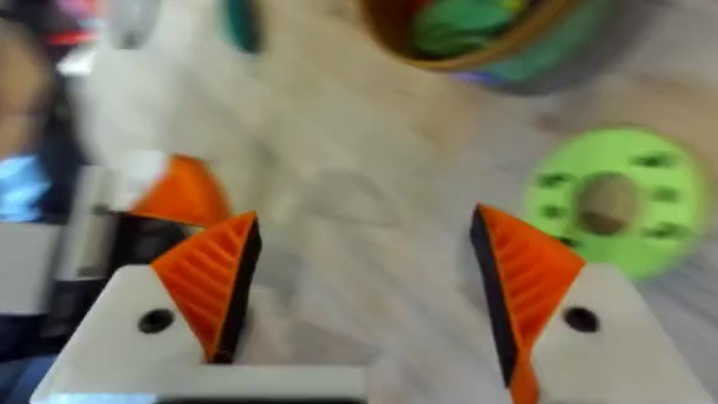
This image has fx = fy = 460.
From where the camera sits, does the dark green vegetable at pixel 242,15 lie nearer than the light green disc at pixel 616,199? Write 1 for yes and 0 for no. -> 0
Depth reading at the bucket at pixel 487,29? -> 23 cm
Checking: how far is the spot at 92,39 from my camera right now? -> 77 cm
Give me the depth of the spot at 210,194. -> 26 cm
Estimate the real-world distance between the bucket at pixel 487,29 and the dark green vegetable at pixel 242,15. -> 34 cm
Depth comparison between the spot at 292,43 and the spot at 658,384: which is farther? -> the spot at 292,43
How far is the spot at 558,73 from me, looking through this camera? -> 30 cm
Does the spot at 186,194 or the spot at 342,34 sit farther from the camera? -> the spot at 342,34
